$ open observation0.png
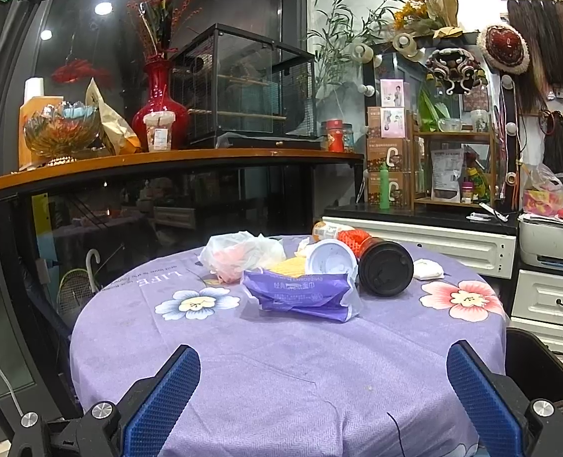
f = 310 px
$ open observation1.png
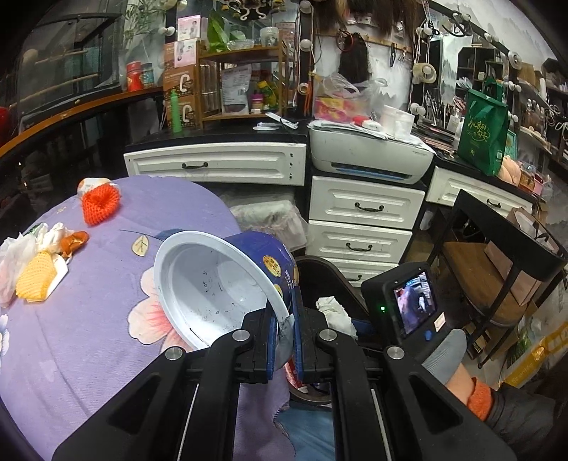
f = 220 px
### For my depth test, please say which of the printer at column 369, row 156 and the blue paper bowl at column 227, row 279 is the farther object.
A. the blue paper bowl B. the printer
B. the printer

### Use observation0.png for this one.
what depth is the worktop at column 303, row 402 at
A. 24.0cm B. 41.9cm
A. 24.0cm

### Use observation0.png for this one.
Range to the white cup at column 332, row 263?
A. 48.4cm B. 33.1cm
A. 48.4cm

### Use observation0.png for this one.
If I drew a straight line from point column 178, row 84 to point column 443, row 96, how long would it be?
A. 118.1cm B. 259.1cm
A. 118.1cm

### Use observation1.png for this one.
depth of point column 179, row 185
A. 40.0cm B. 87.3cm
A. 40.0cm

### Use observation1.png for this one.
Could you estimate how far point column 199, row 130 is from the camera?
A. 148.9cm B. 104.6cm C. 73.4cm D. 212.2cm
C. 73.4cm

